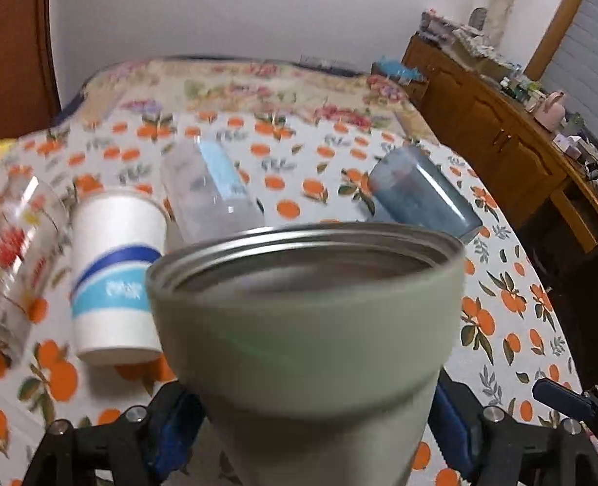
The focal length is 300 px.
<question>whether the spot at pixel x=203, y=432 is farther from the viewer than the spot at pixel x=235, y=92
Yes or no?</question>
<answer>No.</answer>
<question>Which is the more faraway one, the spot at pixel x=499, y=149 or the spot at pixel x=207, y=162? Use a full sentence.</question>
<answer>Of the spot at pixel x=499, y=149 and the spot at pixel x=207, y=162, the one sitting further away is the spot at pixel x=499, y=149.</answer>
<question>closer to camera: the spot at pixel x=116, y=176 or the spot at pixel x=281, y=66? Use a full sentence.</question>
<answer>Looking at the spot at pixel x=116, y=176 and the spot at pixel x=281, y=66, the camera sits closer to the spot at pixel x=116, y=176.</answer>
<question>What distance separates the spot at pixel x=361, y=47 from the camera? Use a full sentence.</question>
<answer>Measured from the camera, the spot at pixel x=361, y=47 is 72 inches away.</answer>
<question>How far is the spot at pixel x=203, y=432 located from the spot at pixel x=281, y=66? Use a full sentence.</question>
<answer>Measured point to point, the spot at pixel x=203, y=432 and the spot at pixel x=281, y=66 are 54 inches apart.</answer>
